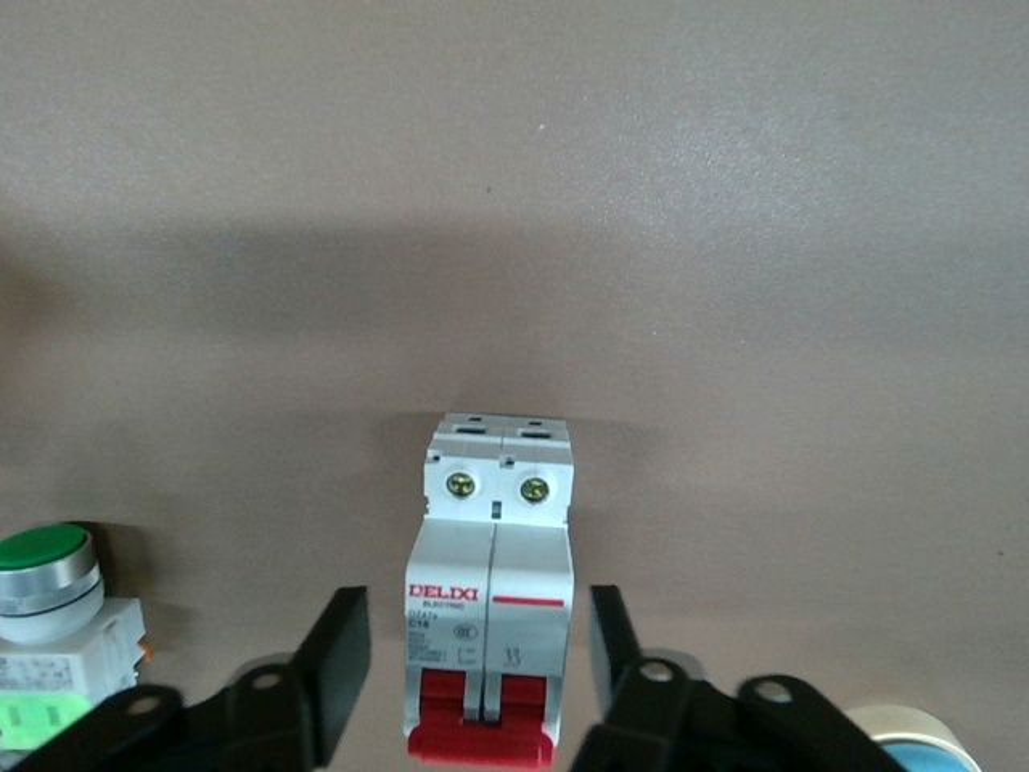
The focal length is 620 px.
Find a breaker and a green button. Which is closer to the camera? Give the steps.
Breaker: at (491, 587), depth ≈ 13.6 cm
Green button: at (49, 584), depth ≈ 18.6 cm
Comparison: 13.6 < 18.6
Closer: breaker
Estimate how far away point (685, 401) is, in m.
0.190
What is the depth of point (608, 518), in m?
0.200
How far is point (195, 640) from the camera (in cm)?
21.6
